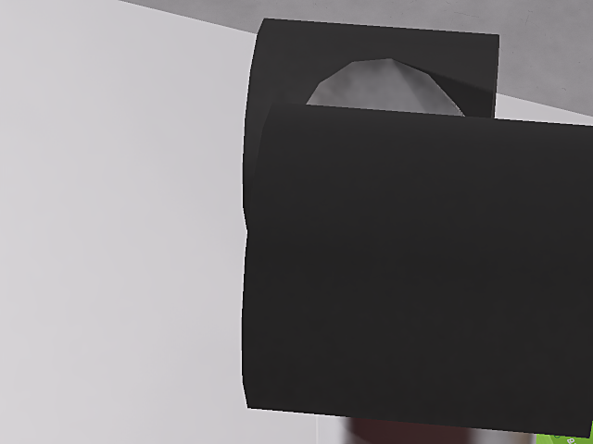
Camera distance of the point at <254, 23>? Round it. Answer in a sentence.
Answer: From the lens, the point at <254, 23> is about 246 cm away.
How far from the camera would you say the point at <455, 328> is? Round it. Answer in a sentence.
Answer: From the lens, the point at <455, 328> is about 48 cm away.
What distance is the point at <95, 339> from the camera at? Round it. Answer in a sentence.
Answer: The point at <95, 339> has a depth from the camera of 125 cm.
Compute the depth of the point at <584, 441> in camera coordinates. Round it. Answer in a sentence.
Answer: The point at <584, 441> appears at a camera distance of 116 cm.
